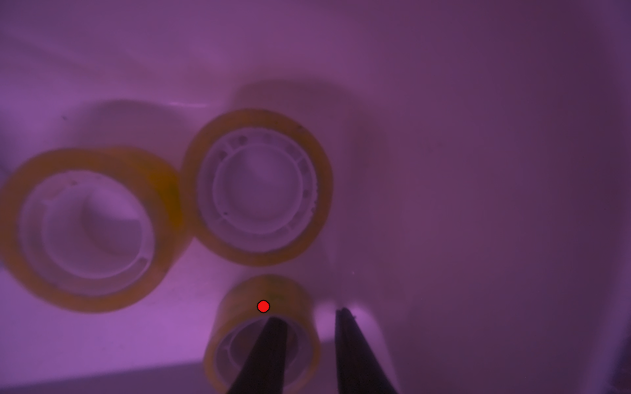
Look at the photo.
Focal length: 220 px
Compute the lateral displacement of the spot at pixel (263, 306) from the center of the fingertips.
Left by 1.7 cm
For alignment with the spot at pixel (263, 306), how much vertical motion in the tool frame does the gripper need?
Up by 1.9 cm
